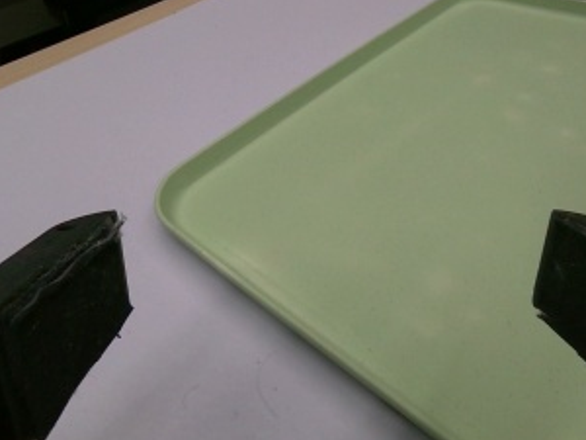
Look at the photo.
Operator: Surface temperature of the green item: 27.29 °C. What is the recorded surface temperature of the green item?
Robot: The recorded surface temperature of the green item is 27.29 °C.
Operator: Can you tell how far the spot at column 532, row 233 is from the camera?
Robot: 8.0 inches
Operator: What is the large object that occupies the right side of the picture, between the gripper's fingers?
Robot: A light green tray.
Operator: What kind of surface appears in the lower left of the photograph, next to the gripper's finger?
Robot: A plain white tabletop.
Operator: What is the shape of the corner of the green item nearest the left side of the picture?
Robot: Rounded.
